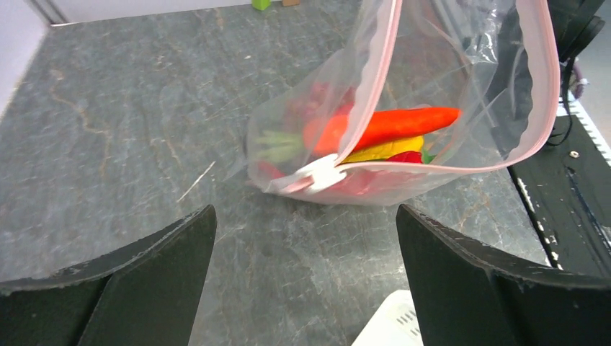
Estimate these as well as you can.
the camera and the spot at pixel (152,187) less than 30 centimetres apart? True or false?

False.

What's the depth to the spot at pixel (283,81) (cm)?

Looking through the camera, the spot at pixel (283,81) is about 47.7 centimetres away.

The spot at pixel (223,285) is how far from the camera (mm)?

The spot at pixel (223,285) has a depth from the camera of 332 millimetres.

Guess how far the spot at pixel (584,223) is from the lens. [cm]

The spot at pixel (584,223) has a depth from the camera of 34.4 centimetres.

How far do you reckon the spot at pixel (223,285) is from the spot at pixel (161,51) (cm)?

Taking depth into account, the spot at pixel (223,285) and the spot at pixel (161,51) are 41.3 centimetres apart.

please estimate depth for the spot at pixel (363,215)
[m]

The spot at pixel (363,215) has a depth from the camera of 0.363 metres.

